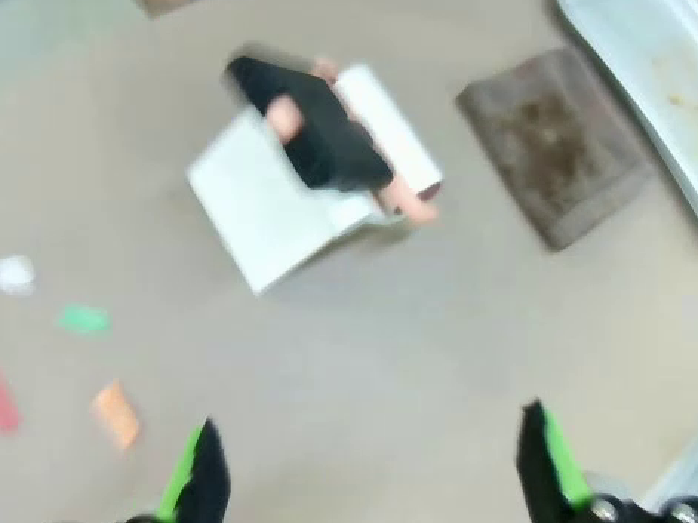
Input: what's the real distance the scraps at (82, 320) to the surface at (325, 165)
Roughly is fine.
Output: approximately 21 centimetres
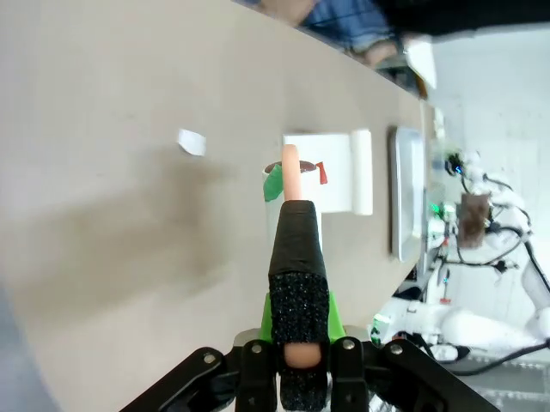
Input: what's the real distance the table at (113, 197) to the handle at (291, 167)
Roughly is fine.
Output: approximately 15 centimetres
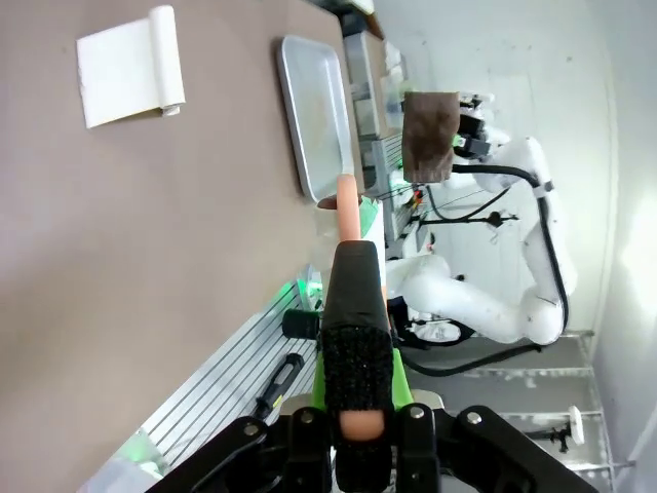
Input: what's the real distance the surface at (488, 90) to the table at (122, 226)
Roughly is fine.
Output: approximately 362 centimetres
